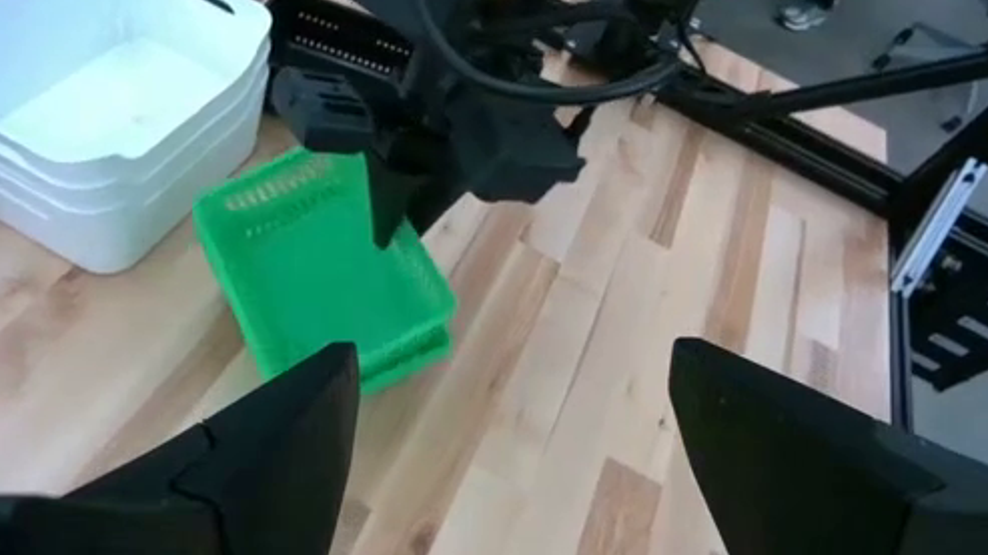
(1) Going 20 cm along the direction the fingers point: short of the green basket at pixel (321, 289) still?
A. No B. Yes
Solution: B
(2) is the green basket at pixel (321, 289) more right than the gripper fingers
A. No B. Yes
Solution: A
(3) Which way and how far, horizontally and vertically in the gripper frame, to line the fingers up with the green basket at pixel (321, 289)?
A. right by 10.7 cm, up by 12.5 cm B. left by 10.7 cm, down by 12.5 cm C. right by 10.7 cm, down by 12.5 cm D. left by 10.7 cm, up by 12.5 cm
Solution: B
